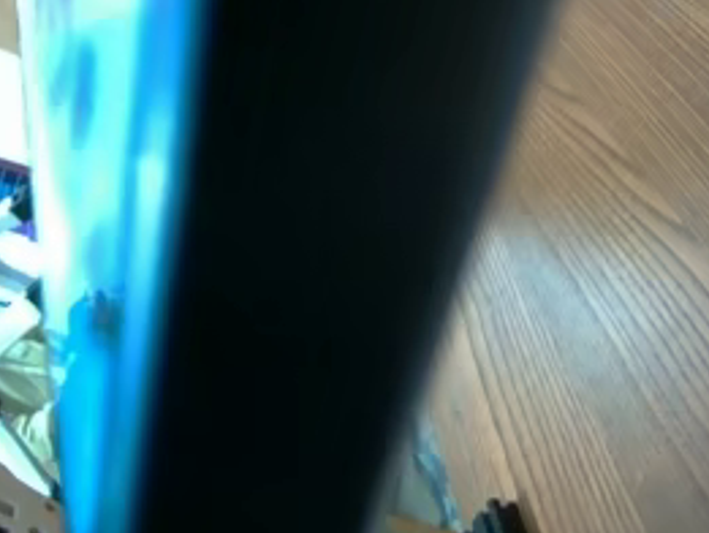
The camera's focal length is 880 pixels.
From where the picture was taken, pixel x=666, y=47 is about 57.4 cm away.
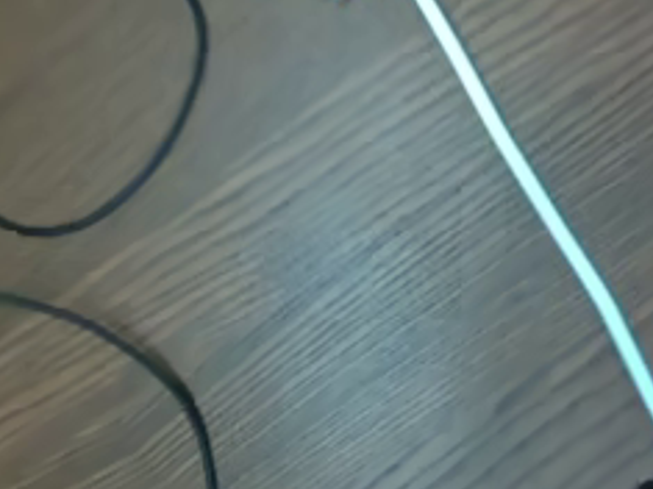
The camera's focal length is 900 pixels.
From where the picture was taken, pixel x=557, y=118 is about 43.9 cm away.
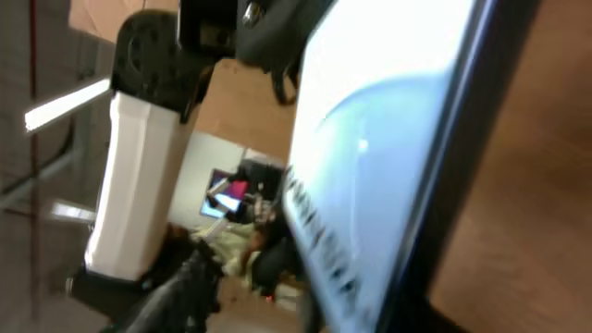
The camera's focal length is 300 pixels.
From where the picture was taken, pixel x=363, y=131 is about 6.7 cm away.
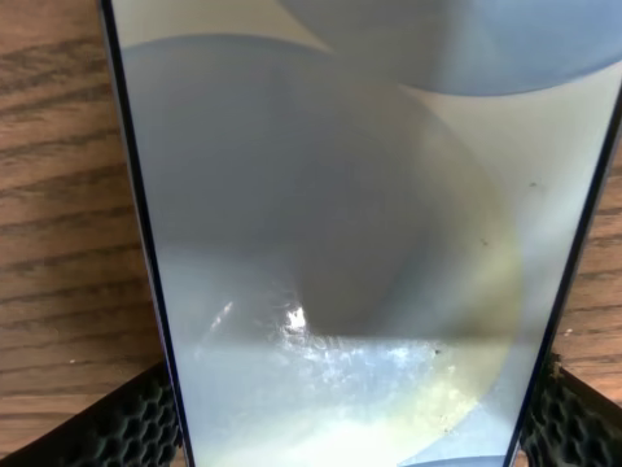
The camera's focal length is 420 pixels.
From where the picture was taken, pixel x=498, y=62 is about 5.9 cm away.
